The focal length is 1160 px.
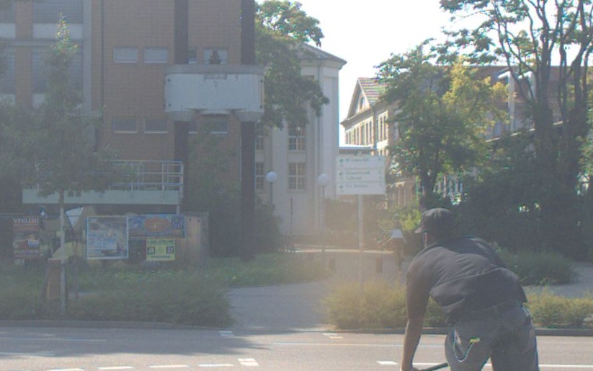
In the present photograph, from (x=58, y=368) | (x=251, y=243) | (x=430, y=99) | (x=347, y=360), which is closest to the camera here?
(x=58, y=368)

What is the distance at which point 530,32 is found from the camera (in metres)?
57.3

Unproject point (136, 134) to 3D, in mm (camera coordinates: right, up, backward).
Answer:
(-8644, 2617, -62421)

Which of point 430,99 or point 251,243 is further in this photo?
point 430,99

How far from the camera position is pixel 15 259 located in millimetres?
36780

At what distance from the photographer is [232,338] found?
68.2 feet

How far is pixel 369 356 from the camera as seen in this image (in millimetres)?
17276

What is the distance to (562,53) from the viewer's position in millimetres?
53995

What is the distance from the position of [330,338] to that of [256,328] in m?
2.61

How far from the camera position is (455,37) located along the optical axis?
180 feet

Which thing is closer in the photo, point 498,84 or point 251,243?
point 251,243

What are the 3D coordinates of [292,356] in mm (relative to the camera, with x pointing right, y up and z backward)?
(-55, -2420, -17324)

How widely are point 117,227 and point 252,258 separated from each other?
338 inches

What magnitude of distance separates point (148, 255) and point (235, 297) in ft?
19.6

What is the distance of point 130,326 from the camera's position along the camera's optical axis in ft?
77.6

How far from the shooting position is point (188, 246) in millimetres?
35713

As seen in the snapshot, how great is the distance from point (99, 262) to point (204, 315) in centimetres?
1172

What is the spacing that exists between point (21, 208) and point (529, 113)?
82.1 feet

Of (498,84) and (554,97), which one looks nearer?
(554,97)

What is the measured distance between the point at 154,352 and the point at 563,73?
4015 cm

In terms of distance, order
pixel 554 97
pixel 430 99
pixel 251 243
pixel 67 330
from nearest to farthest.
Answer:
pixel 67 330 < pixel 251 243 < pixel 554 97 < pixel 430 99

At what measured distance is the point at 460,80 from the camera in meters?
63.1

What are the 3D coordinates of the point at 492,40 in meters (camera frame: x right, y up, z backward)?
(8.87, 6.28, -53.72)
